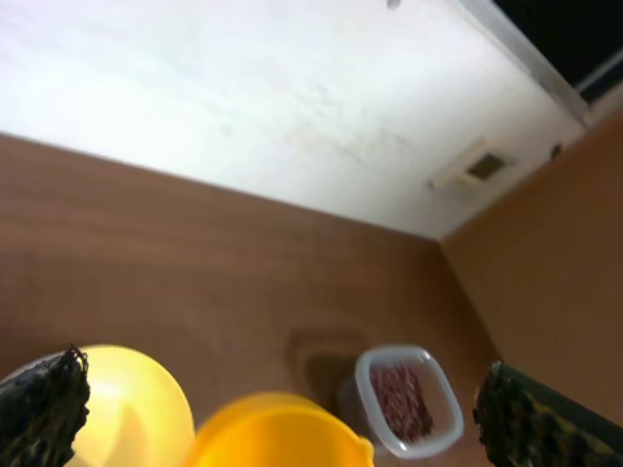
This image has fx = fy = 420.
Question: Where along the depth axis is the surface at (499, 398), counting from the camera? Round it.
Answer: about 0.09 m

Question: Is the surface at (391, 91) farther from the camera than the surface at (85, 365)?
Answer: yes

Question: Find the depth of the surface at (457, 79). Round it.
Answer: about 0.60 m

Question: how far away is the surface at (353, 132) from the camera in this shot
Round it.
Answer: about 0.62 m

